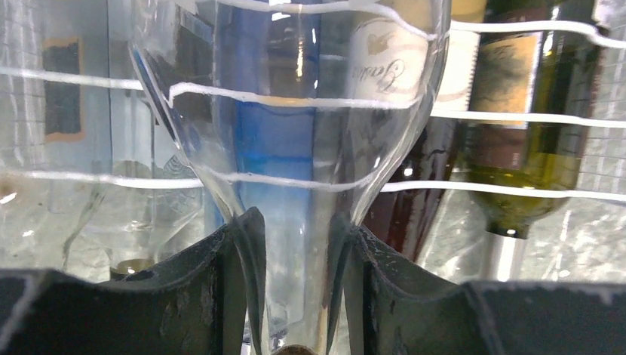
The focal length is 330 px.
(1) Say whether the spot at (359, 120) sits closer to the lens than the spot at (462, 72) does.
1: Yes 2: No
Solution: 1
(2) Say whether the spot at (317, 300) sits closer to the lens than the spot at (385, 312) does.
1: Yes 2: No
Solution: 2
(3) Say whether the spot at (290, 97) sits closer to the lens than the spot at (597, 49) does.
1: No 2: Yes
Solution: 2
(4) Does the spot at (472, 181) sit beyond the 10 centimeters mark from the camera?
1: No 2: Yes
Solution: 2
(5) What is the distance between the spot at (462, 72) and the spot at (472, 181), measured point to point?
1: 15.1 centimeters 2: 8.7 centimeters 3: 5.0 centimeters 4: 26.4 centimeters
Solution: 2
